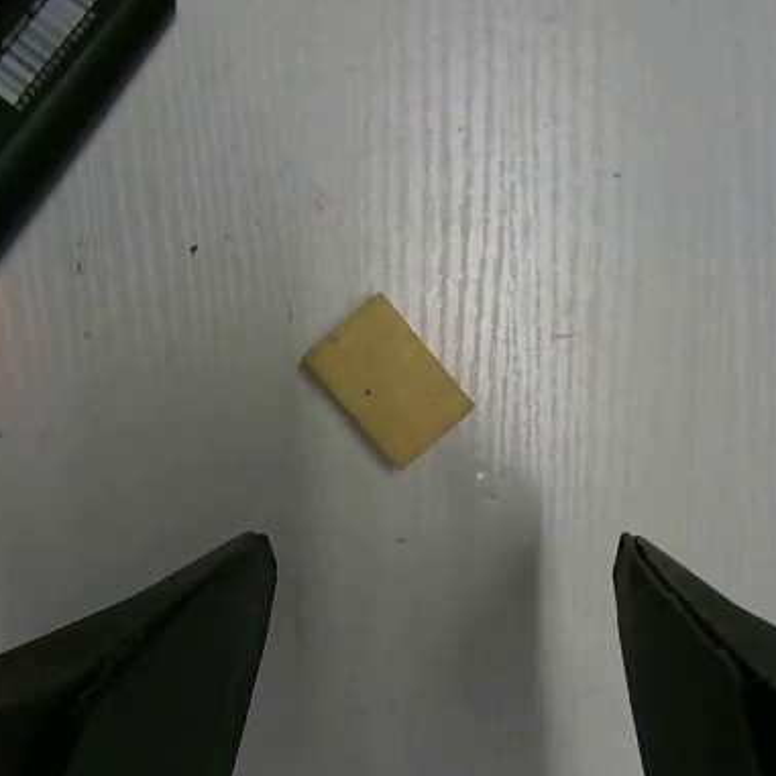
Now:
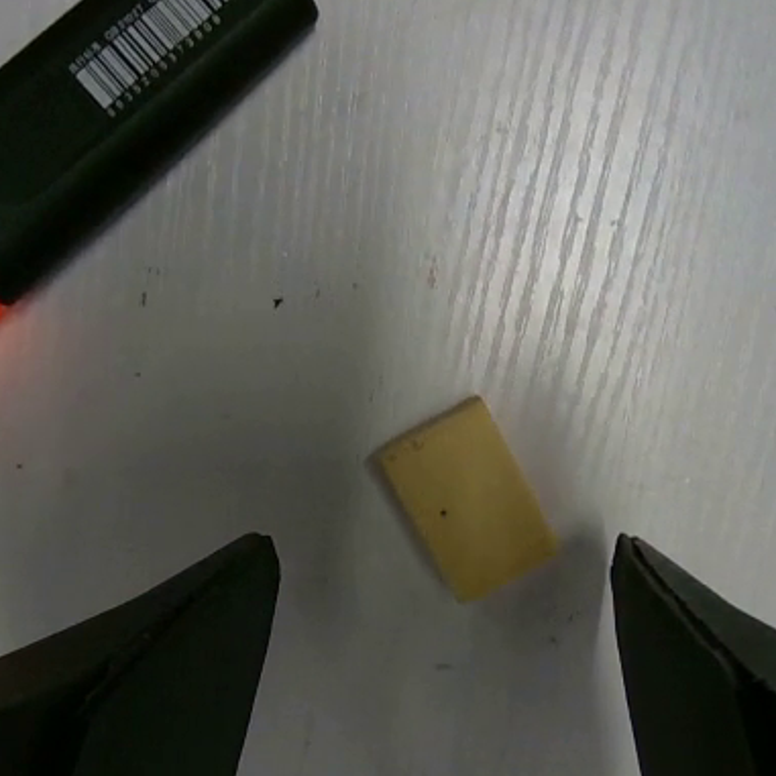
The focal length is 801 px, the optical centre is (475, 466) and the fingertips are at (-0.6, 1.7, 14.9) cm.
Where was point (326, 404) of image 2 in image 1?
[254, 329]
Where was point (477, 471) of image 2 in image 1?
[390, 353]
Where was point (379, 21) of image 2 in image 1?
out of view
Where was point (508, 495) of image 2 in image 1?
[419, 368]
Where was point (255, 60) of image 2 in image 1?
[131, 46]
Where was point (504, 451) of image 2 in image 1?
[410, 333]
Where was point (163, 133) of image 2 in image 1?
[67, 119]
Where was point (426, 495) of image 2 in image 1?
[350, 380]
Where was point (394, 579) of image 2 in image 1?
[342, 468]
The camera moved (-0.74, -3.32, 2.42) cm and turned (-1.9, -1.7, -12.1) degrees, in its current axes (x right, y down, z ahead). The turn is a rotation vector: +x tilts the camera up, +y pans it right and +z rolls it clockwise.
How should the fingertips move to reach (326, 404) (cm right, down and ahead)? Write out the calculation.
In image 1: (254, 329)
Lens distortion: small
With the camera's turn undone = (254, 329) rotated by (1.9, 1.7, 12.1) degrees = (314, 262)
Disparity in y = 262 - 404 = -142 px
Pixels from centre = 262 - 466 = -204 px
Depth = (focal length × move down - pixels from centre × move ahead) / disparity = (801 × (-3.32) - (-204) × 2.42) / (-142) = (-2659.32 - (-493.68)) / (-142) = -2165.64 / (-142) = 15.3 cm
Right of the camera = (x - centre x) × depth / focal length = (326 - 475) × 15.3 / 801 = -2.8 cm
Down from the camera = (y - centre y) × depth / focal length = (404 - 466) × 15.3 / 801 = -1.2 cm
Offset = (right, down, depth) - fingertips = (-2.8, -1.2, 15.3) - (-0.6, 1.7, 14.9) = (-2.2, -2.9, 0.4) cm
Would closing now pinch that exact spot? no
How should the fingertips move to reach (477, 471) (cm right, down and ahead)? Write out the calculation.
In image 1: (390, 353)
Lens distortion: small
With the camera's turn undone = (390, 353) rotated by (1.9, 1.7, 12.1) degrees = (442, 313)
Disparity in y = 313 - 471 = -158 px
Pixels from centre = 313 - 466 = -153 px
Depth = (focal length × move down - pixels from centre × move ahead) / disparity = (801 × (-3.32) - (-153) × 2.42) / (-158) = (-2659.32 - (-370.26)) / (-158) = -2289.06 / (-158) = 14.5 cm
Right of the camera = (x - centre x) × depth / focal length = (477 - 475) × 14.5 / 801 = 0.0 cm
Down from the camera = (y - centre y) × depth / focal length = (471 - 466) × 14.5 / 801 = 0.1 cm
Offset = (right, down, depth) - fingertips = (0.0, 0.1, 14.5) - (-0.6, 1.7, 14.9) = (0.6, -1.6, -0.4) cm
Would closing now pinch that exact spot? maybe
